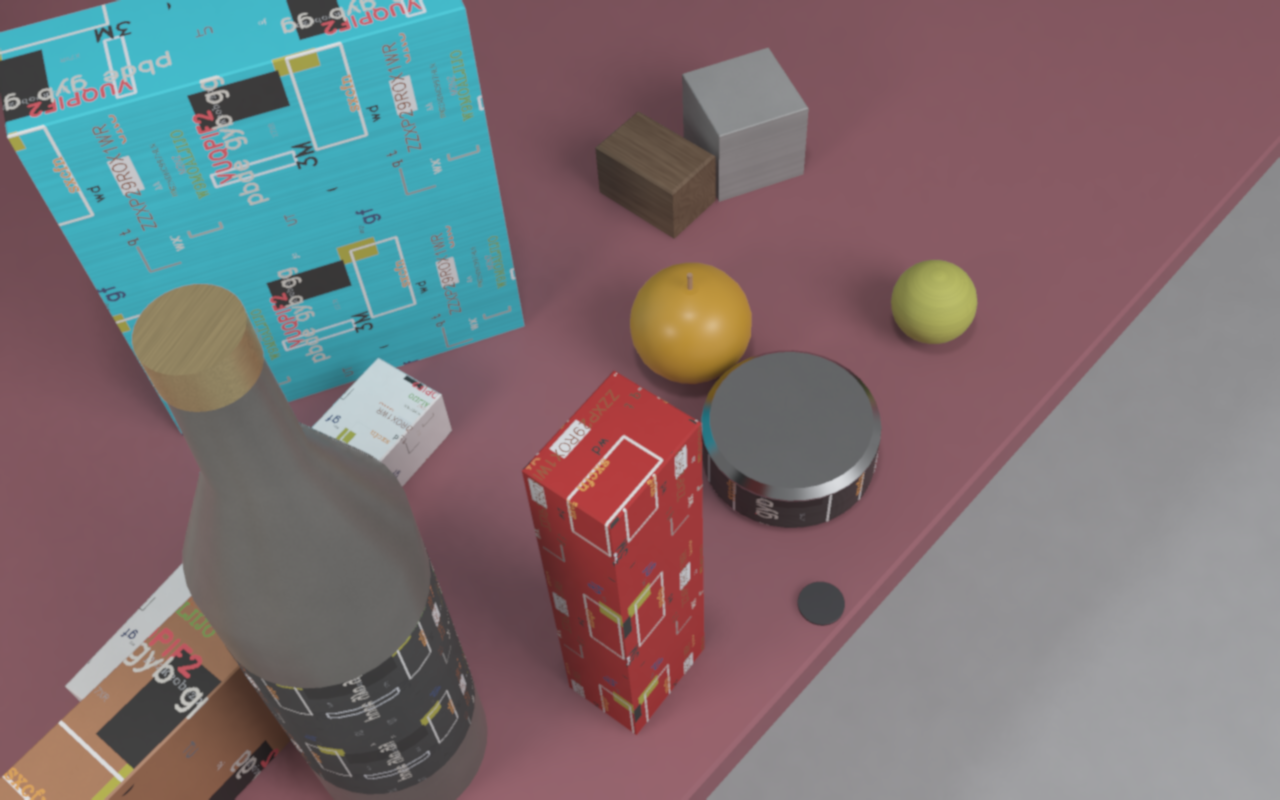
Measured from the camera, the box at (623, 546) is 19 inches away.
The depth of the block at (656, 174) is 29 inches.
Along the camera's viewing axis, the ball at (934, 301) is 27 inches out.
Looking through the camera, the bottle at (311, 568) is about 17 inches away.
